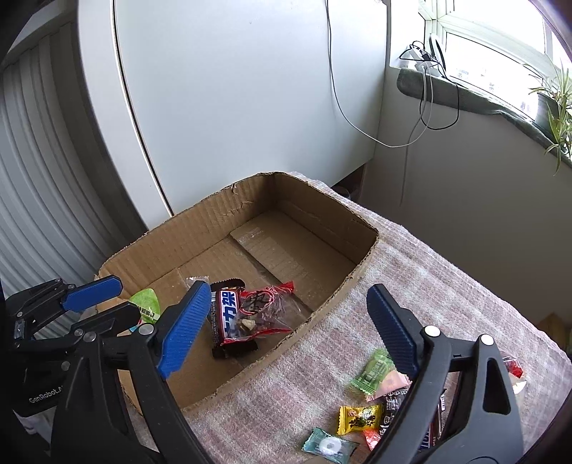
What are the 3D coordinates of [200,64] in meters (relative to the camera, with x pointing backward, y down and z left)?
(-0.193, -0.190, 0.102)

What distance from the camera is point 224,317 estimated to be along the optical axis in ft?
0.60

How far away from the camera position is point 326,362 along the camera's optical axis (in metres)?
0.17

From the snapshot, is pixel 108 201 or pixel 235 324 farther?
pixel 108 201

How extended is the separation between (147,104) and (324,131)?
34.4 cm

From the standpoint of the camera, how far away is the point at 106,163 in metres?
0.26

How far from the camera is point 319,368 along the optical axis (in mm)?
166

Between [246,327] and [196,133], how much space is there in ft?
0.76

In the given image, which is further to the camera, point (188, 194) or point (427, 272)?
point (188, 194)

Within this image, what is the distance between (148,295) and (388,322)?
8.70 inches

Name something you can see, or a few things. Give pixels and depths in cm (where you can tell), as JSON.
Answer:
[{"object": "yellow candy", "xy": [359, 417]}, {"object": "blanket-covered table", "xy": [422, 264], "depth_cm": 23.5}, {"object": "cardboard box", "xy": [321, 314]}, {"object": "green sweet", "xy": [144, 303], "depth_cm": 18.4}, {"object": "clear red-printed packet", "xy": [264, 314]}]

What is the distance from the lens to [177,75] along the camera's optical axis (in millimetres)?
182

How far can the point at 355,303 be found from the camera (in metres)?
0.21

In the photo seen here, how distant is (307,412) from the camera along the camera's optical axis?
13.6 centimetres

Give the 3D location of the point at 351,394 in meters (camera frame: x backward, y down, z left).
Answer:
(-0.145, 0.149, -0.056)

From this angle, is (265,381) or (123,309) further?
(265,381)

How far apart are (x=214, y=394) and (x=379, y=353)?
148 mm

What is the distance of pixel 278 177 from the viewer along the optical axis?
0.910 ft
